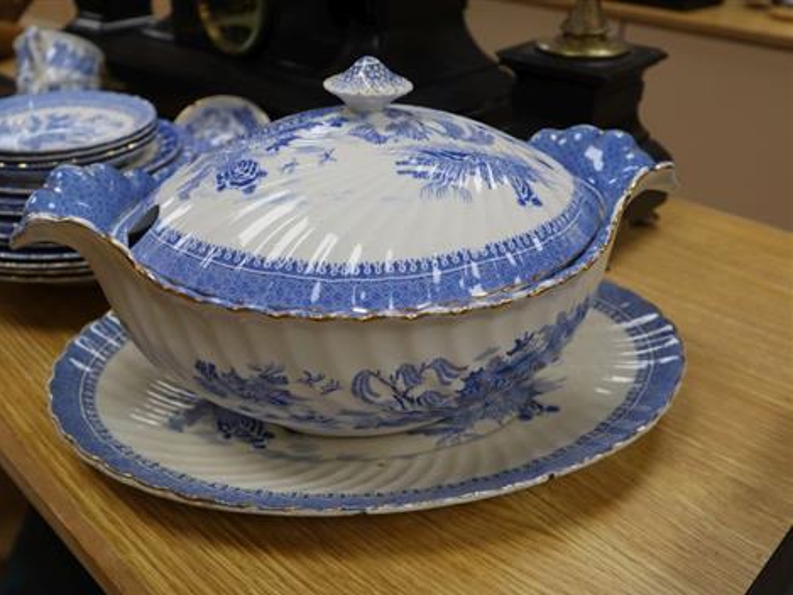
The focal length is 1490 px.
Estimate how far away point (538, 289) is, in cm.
76.1
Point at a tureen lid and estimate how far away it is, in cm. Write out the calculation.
Location: (367, 210)
Edge pixels: (151, 227), (601, 200)
Span in the image = √((601 - 151)² + (227 - 200)²) = 451 px
Actual span ≈ 23.8 cm
Distance from the camera = focal length × actual span / span in the image = 1490 × 23.8 / 451 = 78.6 cm
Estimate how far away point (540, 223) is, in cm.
79.0
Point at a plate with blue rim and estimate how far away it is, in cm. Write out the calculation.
Location: (384, 465)
Edge pixels: (75, 445), (668, 404)
Span in the image = √((668 - 75)² + (445 - 404)²) = 594 px
Actual span ≈ 33.6 cm
Distance from the camera = focal length × actual span / span in the image = 1490 × 33.6 / 594 = 84.3 cm
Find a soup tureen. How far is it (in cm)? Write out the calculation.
Location: (354, 256)
Edge pixels: (14, 240), (668, 185)
Span in the image = √((668 - 14)² + (240 - 185)²) = 656 px
Actual span ≈ 34.7 cm
Distance from the camera = focal length × actual span / span in the image = 1490 × 34.7 / 656 = 78.8 cm
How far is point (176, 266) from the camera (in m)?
0.786
